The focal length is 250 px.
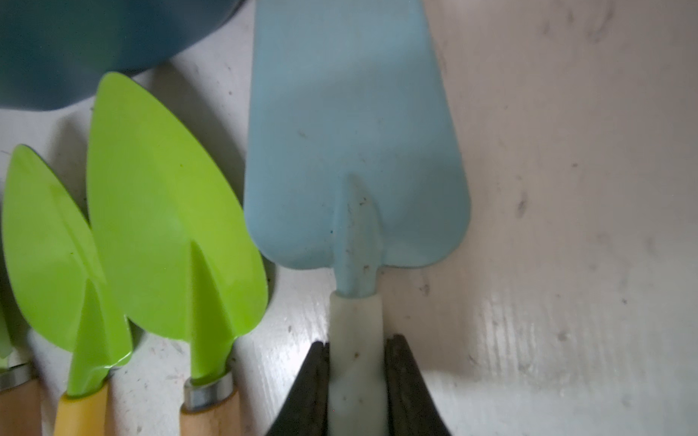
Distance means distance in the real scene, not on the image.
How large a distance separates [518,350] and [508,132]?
0.229 feet

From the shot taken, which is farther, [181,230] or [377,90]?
[181,230]

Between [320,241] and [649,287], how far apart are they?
0.338ft

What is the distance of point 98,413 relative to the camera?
0.134 meters

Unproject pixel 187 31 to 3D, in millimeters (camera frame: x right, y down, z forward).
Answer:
(-57, -61, 88)

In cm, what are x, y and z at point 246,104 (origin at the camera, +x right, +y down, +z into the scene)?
(-3.8, -4.0, 9.5)

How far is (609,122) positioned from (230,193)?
12.5 cm

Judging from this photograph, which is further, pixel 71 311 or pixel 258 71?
pixel 71 311

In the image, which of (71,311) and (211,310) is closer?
(211,310)

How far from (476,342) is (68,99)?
18.5cm

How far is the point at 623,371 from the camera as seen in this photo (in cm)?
8.3

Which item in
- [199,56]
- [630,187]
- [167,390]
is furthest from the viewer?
[167,390]

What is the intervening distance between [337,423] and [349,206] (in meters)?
0.056

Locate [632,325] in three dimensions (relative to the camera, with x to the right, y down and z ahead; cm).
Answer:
(9.0, 3.2, 8.0)

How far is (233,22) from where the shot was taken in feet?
0.294

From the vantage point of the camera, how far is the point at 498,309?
0.088 metres

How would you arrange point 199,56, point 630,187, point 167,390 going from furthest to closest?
point 167,390, point 199,56, point 630,187

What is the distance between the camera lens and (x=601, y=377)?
0.277 feet

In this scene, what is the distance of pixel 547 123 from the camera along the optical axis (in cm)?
7.6

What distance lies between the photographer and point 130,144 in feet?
0.325

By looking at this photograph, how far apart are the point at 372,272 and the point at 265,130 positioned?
2.19 inches

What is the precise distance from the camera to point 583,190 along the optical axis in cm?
7.7

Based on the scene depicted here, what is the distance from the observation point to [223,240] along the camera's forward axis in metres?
0.102
